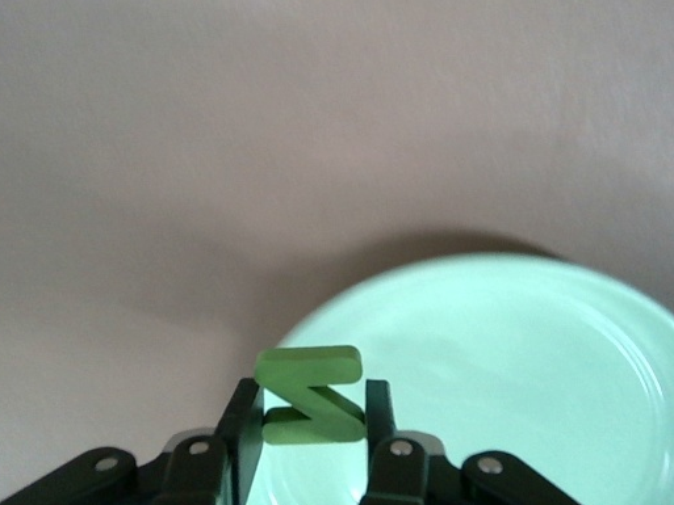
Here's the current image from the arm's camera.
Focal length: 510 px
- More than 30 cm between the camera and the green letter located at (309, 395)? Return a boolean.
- False
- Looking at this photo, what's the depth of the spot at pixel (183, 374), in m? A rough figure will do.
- 0.23 m.
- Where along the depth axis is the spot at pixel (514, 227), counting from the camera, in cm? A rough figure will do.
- 20 cm.
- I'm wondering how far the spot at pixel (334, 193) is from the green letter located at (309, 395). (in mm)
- 79 mm.
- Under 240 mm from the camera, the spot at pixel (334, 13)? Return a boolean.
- True
